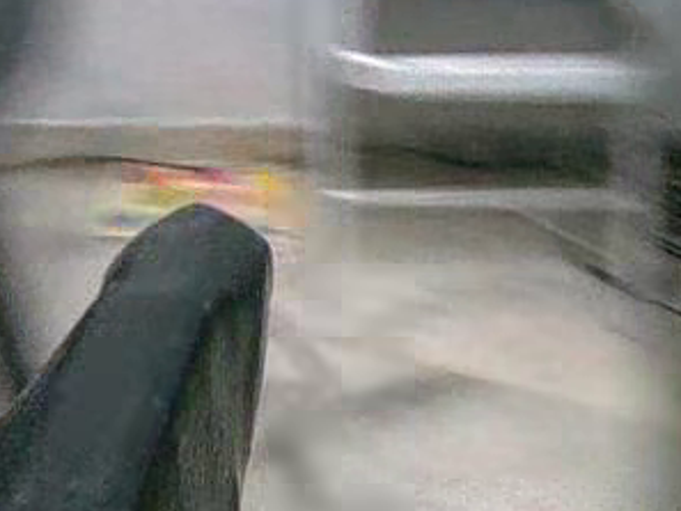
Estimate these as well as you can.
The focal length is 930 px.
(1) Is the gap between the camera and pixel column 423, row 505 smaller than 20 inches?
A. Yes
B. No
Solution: B.
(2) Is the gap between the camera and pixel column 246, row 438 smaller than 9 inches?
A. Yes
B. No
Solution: A.
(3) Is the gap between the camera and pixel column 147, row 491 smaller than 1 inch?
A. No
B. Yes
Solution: A.
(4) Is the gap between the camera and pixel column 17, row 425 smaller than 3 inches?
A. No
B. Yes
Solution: B.
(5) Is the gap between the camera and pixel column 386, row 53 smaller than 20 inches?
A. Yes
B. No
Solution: B.
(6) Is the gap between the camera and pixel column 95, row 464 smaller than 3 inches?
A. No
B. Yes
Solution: B.
